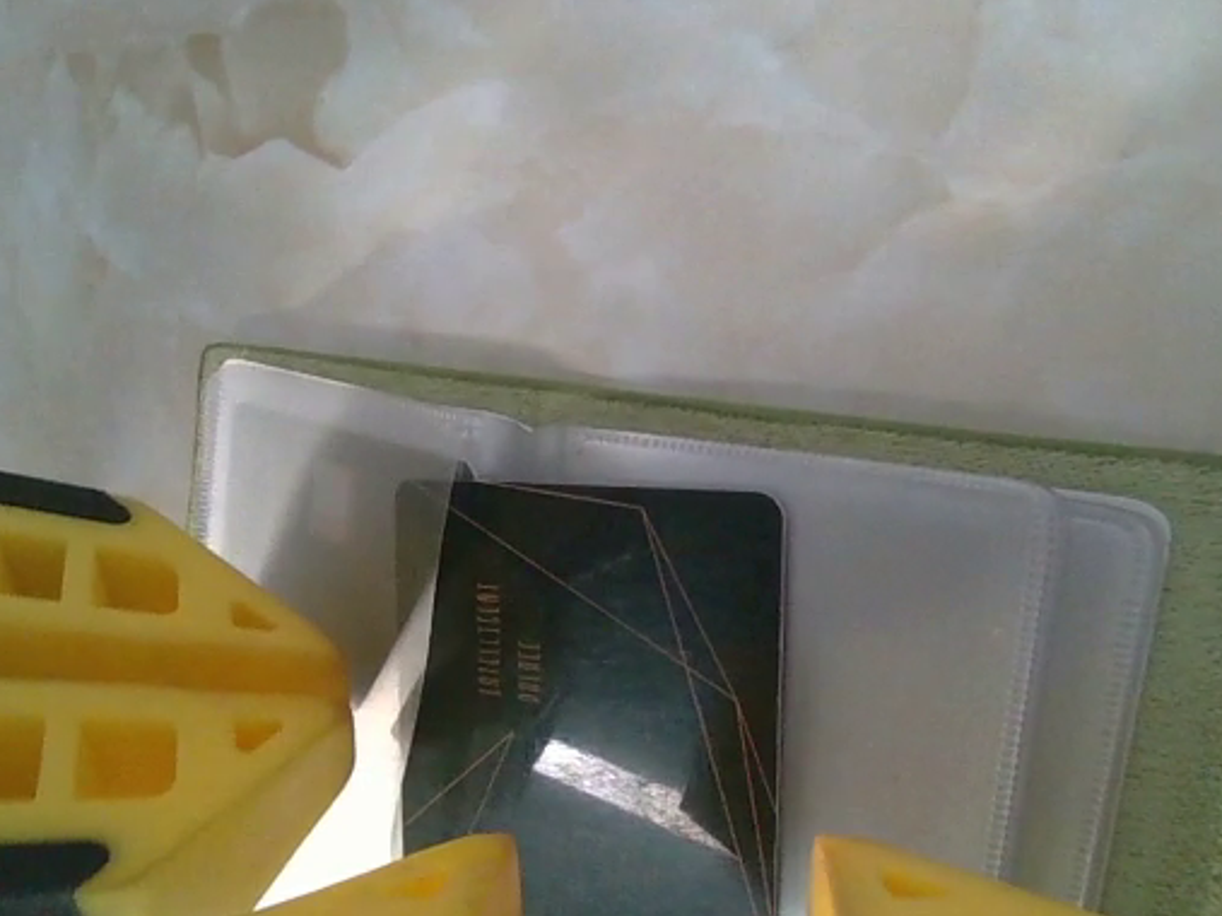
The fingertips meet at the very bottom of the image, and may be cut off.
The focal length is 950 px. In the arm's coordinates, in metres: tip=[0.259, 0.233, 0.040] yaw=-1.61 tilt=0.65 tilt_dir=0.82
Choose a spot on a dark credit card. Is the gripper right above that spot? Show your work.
Dark credit card: at (598, 697)
Spot straight below the gripper: (755, 819)
Offset right in the image ≈ -0.020 m
Offset up in the image ≈ 0.012 m
Image right, in the arm's axes = (cos(yaw), sin(yaw)) = (cos(-1.61), sin(-1.61)) = (-0.039, -0.999)
Image up, in the arm's axes = (-sin(yaw), cos(yaw)) = (0.999, -0.039)
Move = offset right × image right + offset up × image up = -0.020 × (-0.039, -0.999) + 0.012 × (0.999, -0.039) = (0.013, 0.020) m
Goal = tip + move = (0.259, 0.233) + (0.013, 0.020) = (0.272, 0.253) m
Distance to move = √(0.013² + 0.020²) = 0.024 m
Lined up (within 0.02 m)? 0.024 ≥ 0.02, so no
